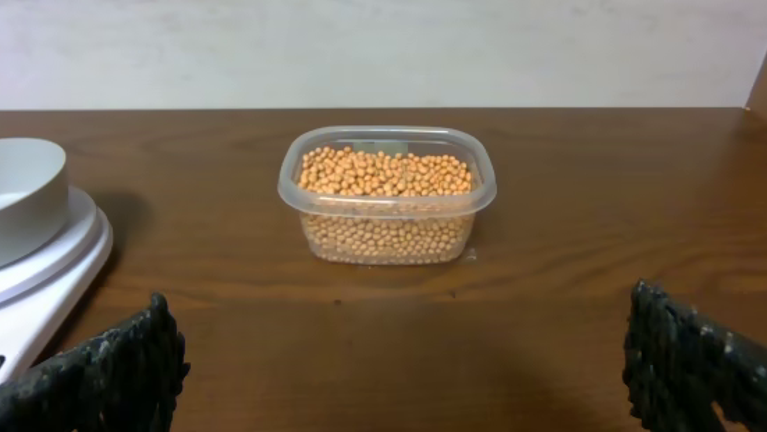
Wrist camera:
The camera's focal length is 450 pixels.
lateral gap from the gripper to the bowl at (9, 172) (meters; positive means right) ... -0.280
the scale at (14, 301) side relative to gripper (left/right) ... left
the bowl at (9, 172) approach depth from the jaw tips (meters) ... 0.223
gripper advance to level with the scale at (14, 301) (meters) ... 0.146
